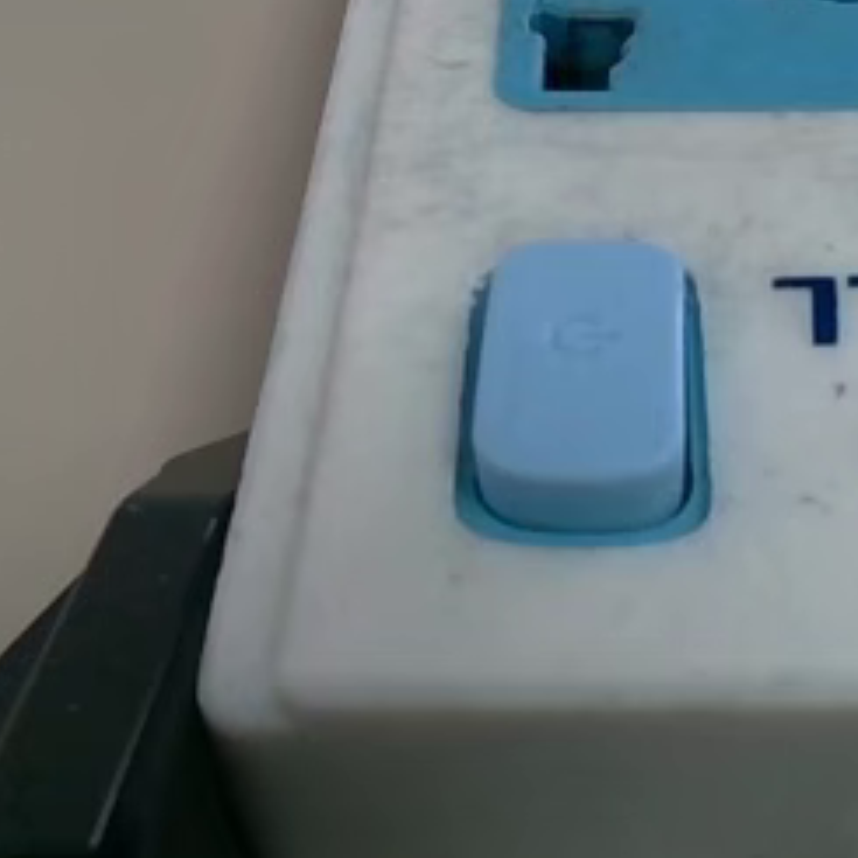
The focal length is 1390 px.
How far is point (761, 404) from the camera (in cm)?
7.5
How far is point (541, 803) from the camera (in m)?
0.070
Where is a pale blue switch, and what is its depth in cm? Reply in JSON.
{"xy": [579, 400], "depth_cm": 7.1}
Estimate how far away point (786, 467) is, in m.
0.072
